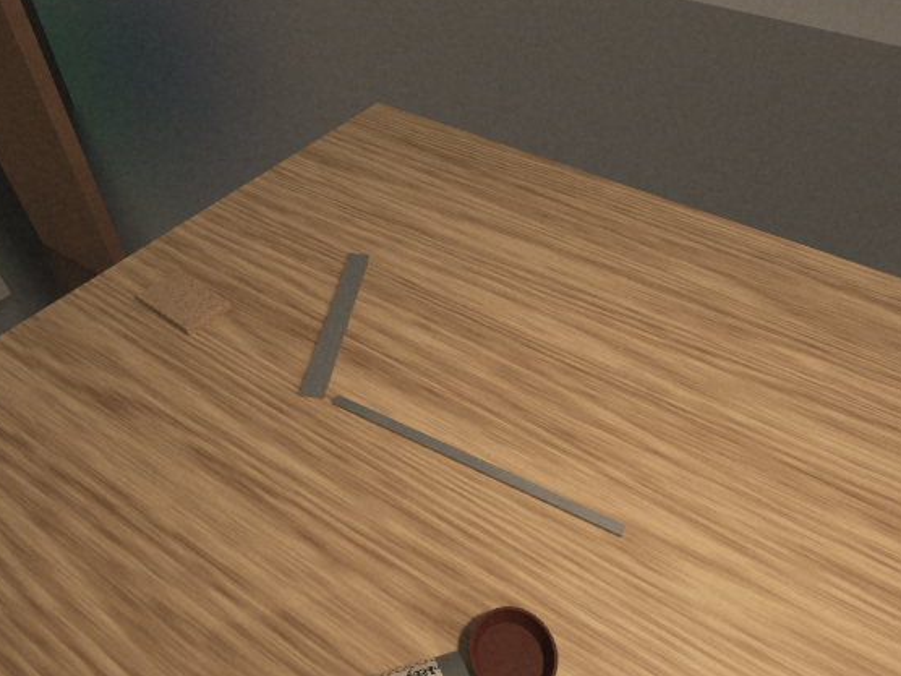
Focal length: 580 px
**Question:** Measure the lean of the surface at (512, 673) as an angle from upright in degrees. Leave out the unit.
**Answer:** 90

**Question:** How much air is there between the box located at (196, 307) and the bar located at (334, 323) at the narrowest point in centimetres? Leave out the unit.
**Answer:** 10.4

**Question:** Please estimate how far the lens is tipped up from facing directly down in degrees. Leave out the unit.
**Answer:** 45

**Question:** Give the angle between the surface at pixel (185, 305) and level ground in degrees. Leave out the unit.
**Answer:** 0

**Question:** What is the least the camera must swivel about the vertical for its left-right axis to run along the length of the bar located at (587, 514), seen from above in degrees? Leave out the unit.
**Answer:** 25

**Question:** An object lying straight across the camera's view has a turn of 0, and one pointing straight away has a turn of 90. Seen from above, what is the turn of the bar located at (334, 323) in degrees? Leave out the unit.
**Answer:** 84

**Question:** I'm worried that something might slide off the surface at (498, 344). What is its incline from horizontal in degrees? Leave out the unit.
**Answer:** 0

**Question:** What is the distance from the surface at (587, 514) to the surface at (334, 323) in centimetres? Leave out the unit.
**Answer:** 31.1

